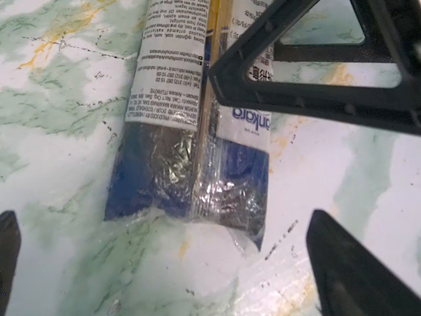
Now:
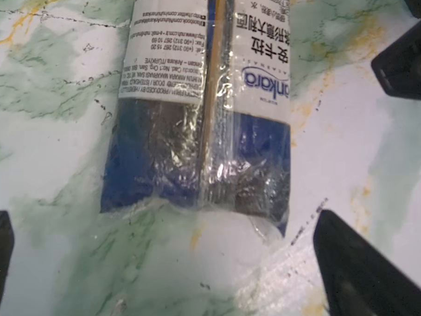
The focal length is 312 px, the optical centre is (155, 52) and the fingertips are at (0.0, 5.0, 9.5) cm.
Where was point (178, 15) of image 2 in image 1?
[179, 54]
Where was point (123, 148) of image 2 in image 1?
[128, 164]
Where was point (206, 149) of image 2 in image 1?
[198, 169]
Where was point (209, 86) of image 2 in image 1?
[203, 115]
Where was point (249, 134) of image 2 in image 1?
[234, 159]
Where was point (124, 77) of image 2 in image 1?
[130, 104]
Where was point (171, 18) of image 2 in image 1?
[173, 56]
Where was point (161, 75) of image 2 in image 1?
[163, 104]
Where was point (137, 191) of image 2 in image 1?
[138, 202]
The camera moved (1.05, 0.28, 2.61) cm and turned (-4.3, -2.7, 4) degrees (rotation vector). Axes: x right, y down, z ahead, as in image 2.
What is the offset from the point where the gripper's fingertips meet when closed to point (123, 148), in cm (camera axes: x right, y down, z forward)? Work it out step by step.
Same point in image 1: (128, 164)
Lens distortion: small
Corrected for the turn = (128, 164) rotated by (4.3, 2.7, -4) degrees = (150, 139)
Parallax in x = 150 - 123 = 27 px
Pixels from centre = 150 - 155 = -5 px
Depth = (focal length * move right - pixels from centre * move ahead) / parallax = (312 * 1.05 - (-5) * 2.61) / 27 = (327.6 - (-13.05)) / 27 = 340.65 / 27 = 12.6 cm
Right of the camera ~ -1.3 cm
Down from the camera ~ 3.7 cm
From the fingertips = (right, down, depth) - fingertips = (-1.3, 3.7, 12.6) - (0.0, 5.0, 9.5) = (-1.3, -1.3, 3.1) cm
Between the fingers? no
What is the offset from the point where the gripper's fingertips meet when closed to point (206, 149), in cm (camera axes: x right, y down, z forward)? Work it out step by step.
Same point in image 1: (198, 169)
Lens distortion: small
Corrected for the turn = (198, 169) rotated by (4.3, 2.7, -4) degrees = (219, 140)
Parallax in x = 219 - 206 = 13 px
Pixels from centre = 219 - 155 = 64 px
Depth = (focal length * move right - pixels from centre * move ahead) / parallax = (312 * 1.05 - 64 * 2.61) / 13 = (327.6 - 167.04) / 13 = 160.56 / 13 = 12.4 cm
Right of the camera ~ 2.0 cm
Down from the camera ~ 3.6 cm
From the fingertips = (right, down, depth) - fingertips = (2.0, 3.6, 12.4) - (0.0, 5.0, 9.5) = (2.0, -1.4, 2.9) cm
Between the fingers? no
